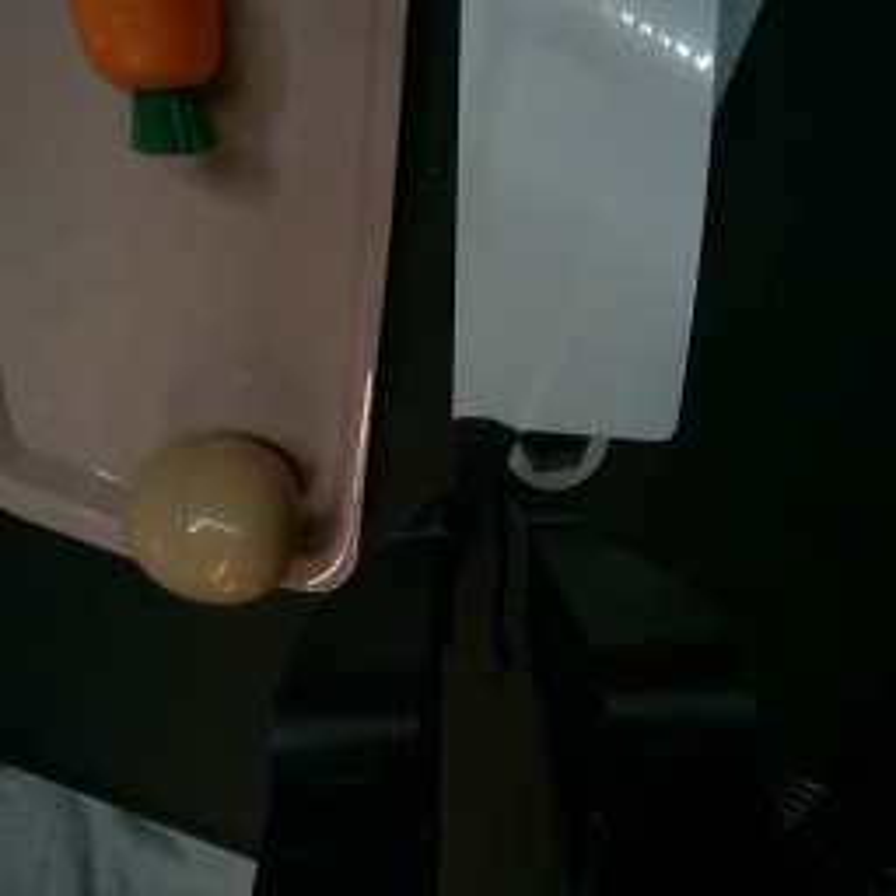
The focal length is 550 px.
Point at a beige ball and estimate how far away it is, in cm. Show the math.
Pixel: (211, 519)
Edges: (124, 518), (302, 518)
Apparent span = 302 − 124 = 178 px
Actual span ≈ 5.3 cm
Depth = focal length × actual span ÷ apparent span = 550 × 5.3 ÷ 178 = 16.4 cm
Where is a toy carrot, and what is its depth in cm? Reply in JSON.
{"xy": [148, 43], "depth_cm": 12.5}
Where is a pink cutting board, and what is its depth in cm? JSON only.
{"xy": [246, 281], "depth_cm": 16.9}
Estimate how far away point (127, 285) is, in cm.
17.4
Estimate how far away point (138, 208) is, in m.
0.17
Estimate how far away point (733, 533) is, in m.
0.18
